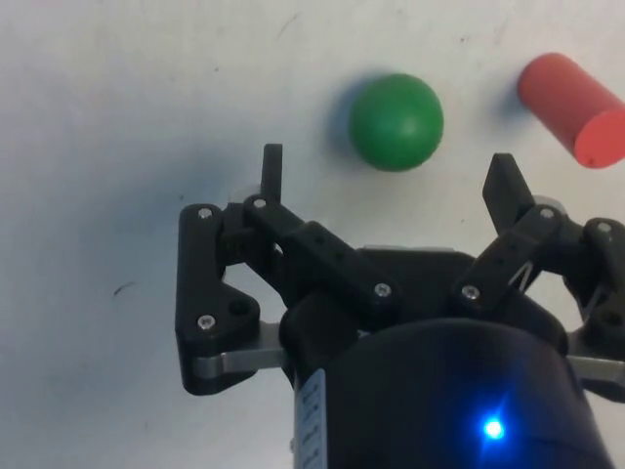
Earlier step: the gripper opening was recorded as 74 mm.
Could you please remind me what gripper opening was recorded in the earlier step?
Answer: The recorded gripper opening was 74 mm.
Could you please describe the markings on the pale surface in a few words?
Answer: Small dark specks and scuffs
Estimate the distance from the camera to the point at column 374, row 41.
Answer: approx. 27.2 cm
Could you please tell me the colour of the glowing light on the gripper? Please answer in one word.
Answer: Blue
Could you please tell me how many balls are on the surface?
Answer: There is one ball on the surface.
